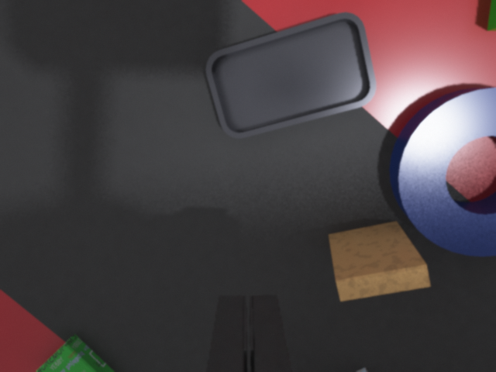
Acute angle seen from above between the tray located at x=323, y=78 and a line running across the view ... 15°
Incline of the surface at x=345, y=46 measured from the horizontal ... 0°
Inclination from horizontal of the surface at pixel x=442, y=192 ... 0°
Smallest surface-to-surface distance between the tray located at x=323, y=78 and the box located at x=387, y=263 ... 5.6 centimetres
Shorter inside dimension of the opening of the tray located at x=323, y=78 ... 3.4 centimetres
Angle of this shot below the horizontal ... 75°
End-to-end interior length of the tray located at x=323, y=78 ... 6.3 centimetres
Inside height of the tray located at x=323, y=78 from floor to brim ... 0.8 centimetres
